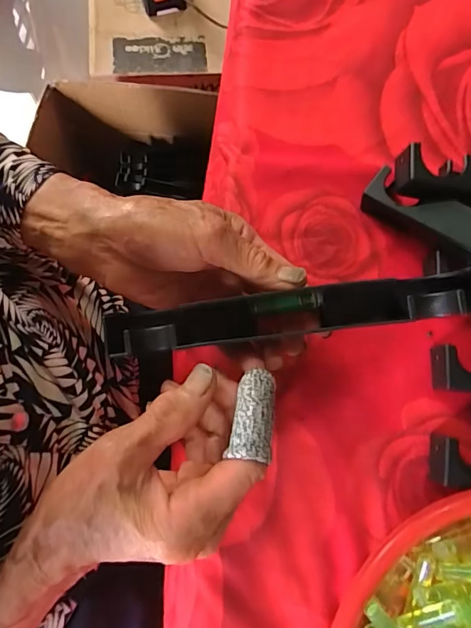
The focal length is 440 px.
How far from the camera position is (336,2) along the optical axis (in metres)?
0.394

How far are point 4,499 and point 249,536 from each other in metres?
0.150

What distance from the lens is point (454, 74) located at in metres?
0.378

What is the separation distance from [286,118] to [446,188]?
144mm

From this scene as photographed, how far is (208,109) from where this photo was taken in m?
0.623

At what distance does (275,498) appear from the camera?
0.296 meters

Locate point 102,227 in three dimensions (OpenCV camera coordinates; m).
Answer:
(-0.073, -0.047, 0.236)

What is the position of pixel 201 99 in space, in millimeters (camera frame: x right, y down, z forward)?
(-48, -302, 605)

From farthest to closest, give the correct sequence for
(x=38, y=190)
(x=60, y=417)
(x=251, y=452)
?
(x=60, y=417) > (x=38, y=190) > (x=251, y=452)

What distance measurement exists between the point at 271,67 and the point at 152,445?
334 millimetres

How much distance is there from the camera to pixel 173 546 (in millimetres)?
189

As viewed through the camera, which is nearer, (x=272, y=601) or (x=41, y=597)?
(x=41, y=597)

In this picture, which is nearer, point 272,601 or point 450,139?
point 272,601

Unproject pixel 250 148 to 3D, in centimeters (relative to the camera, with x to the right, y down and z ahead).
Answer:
(1.2, -13.7, 35.8)

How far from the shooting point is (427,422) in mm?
314

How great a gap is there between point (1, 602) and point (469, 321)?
336mm

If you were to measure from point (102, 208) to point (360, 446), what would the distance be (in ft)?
0.744

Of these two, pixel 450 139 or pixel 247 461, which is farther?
pixel 450 139

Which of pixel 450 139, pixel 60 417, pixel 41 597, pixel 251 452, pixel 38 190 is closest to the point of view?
pixel 251 452

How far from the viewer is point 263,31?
387 millimetres

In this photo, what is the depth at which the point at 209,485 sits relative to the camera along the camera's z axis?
19.9 centimetres

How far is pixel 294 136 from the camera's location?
36.4cm

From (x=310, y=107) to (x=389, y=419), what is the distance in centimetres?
26.2
